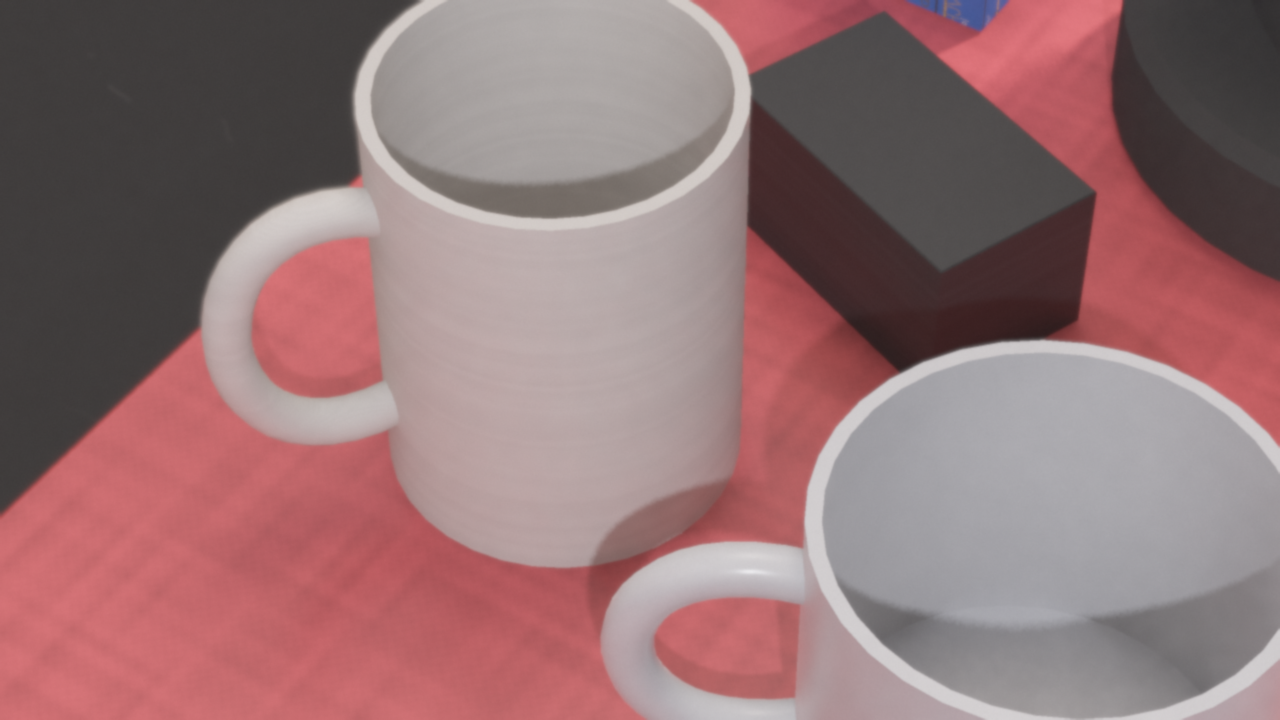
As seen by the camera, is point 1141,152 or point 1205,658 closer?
point 1205,658

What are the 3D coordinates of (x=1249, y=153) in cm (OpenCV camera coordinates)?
(13.5, -4.6, 65.2)

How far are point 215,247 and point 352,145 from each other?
0.133m

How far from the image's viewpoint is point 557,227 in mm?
544

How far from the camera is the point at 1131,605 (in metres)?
0.590

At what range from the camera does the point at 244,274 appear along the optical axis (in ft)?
1.864

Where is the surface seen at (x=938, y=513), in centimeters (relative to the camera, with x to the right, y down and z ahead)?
(5.9, 3.0, 57.6)

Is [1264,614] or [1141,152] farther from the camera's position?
[1141,152]

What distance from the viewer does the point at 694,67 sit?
1.949 ft

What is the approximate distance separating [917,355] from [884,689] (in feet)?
0.500

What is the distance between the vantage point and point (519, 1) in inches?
23.55

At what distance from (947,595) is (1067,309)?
91mm

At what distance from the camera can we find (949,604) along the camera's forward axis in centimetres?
60.0

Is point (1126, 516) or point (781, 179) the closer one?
point (1126, 516)

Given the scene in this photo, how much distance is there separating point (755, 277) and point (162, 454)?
14.1 cm

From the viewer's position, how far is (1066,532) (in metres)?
0.584

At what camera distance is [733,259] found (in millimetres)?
582
